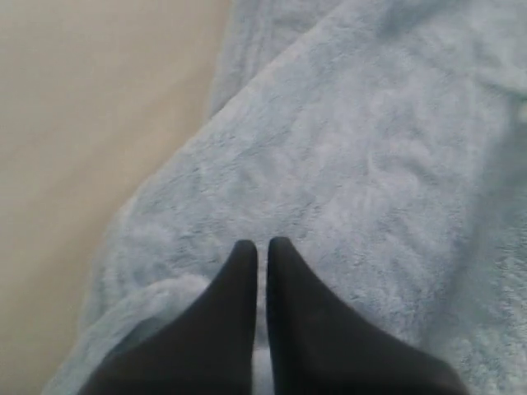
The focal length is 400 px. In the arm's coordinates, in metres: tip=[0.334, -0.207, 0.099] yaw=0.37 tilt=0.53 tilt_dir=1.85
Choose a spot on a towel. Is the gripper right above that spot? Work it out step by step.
Towel: pixel (363, 136)
Spot straight below the gripper: (253, 268)
Offset right in the picture ≈ 0.067 m
Offset up in the picture ≈ 0.080 m
Picture right, in the arm's axes = (cos(yaw), sin(yaw)) = (cos(0.37), sin(0.37)) = (0.932, 0.362)
Picture up, in the arm's axes = (-sin(yaw), cos(yaw)) = (-0.362, 0.932)
Move = offset right × picture right + offset up × picture up = 0.067 × (0.932, 0.362) + 0.080 × (-0.362, 0.932) = (0.033, 0.099) m
New position = tip + move = (0.334, -0.207) + (0.033, 0.099) = (0.367, -0.108) m
Distance to move = √(0.033² + 0.099²) = 0.104 m
Lined up (within 0.02 m)? 0.104 ≥ 0.02, so no
